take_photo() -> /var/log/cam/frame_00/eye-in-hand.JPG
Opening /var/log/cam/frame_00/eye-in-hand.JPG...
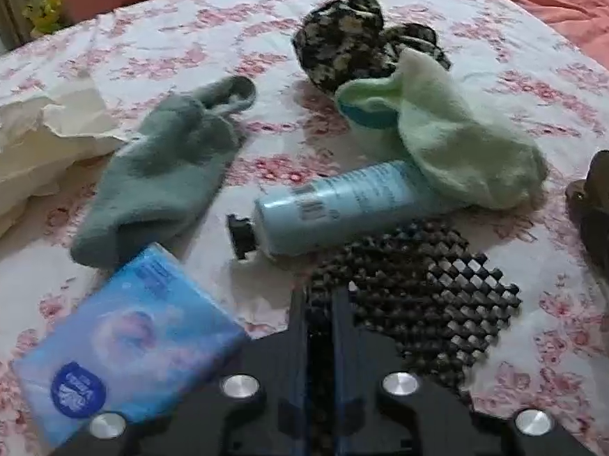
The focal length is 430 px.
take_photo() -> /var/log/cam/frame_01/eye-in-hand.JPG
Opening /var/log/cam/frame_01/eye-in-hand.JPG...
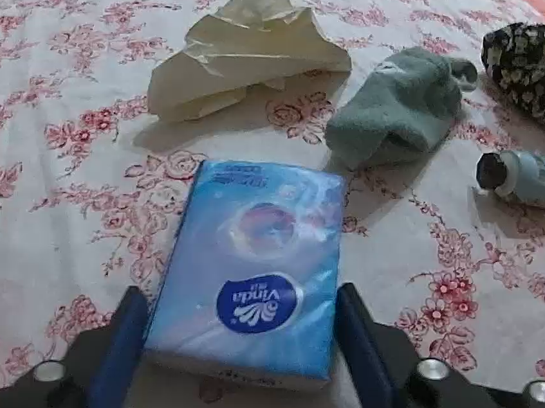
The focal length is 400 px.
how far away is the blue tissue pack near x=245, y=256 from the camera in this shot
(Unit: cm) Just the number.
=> 11.1
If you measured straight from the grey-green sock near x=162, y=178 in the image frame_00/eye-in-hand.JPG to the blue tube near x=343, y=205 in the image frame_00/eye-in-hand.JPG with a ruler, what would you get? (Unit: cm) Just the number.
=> 7.5
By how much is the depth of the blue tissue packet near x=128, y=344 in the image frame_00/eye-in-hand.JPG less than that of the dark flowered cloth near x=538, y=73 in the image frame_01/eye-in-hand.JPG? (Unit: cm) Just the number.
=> 6.1
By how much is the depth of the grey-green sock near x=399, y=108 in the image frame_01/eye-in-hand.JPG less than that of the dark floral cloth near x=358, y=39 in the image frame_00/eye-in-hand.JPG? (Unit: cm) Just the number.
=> 3.4
